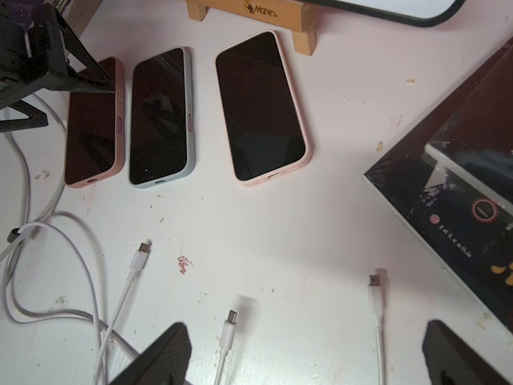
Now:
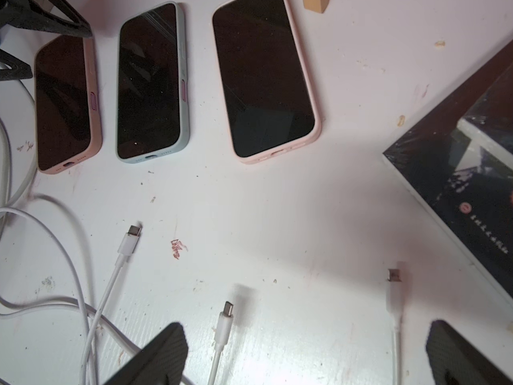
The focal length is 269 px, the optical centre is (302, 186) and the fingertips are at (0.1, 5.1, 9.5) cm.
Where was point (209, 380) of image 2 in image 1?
out of view
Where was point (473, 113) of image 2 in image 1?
[436, 139]
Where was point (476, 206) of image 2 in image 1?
[443, 217]
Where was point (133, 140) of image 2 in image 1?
[144, 167]
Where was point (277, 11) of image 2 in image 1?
[271, 54]
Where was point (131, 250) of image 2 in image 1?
[141, 266]
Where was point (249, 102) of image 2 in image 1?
[247, 131]
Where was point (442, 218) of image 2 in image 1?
[416, 229]
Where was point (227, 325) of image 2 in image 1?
[231, 332]
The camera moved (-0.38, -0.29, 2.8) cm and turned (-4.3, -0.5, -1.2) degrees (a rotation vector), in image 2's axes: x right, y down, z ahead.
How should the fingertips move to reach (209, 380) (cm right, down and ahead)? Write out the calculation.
Match in image 1: out of view, so can't triangulate
Depth ≈ 18.4 cm
Right of the camera ≈ -6.4 cm
Down from the camera ≈ 12.4 cm
Offset = (right, down, depth) − fingertips = (-6.4, 12.4, 18.4) − (0.1, 5.1, 9.5) = (-6.5, 7.3, 8.9) cm
Between the fingers? no
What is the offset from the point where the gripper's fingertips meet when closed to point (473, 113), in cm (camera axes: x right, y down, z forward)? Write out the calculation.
Match in image 1: (436, 139)
Lens distortion: small
Corrected for the turn = (436, 139) rotated by (4.3, 0.5, 1.2) degrees = (442, 121)
Parallax in x = 442 − 473 = -31 px
Pixels from centre = 442 − 302 = 140 px
Depth = (focal length × move right − pixels from centre × move ahead) / parallax = (269 × (-0.38) − 140 × 2.8) / (-31) = (-102.22 − 392) / (-31) = -494.22 / (-31) = 15.9 cm
Right of the camera ≈ 10.1 cm
Down from the camera ≈ -4.0 cm
Offset = (right, down, depth) − fingertips = (10.1, -4.0, 15.9) − (0.1, 5.1, 9.5) = (10.0, -9.1, 6.4) cm
Between the fingers? no
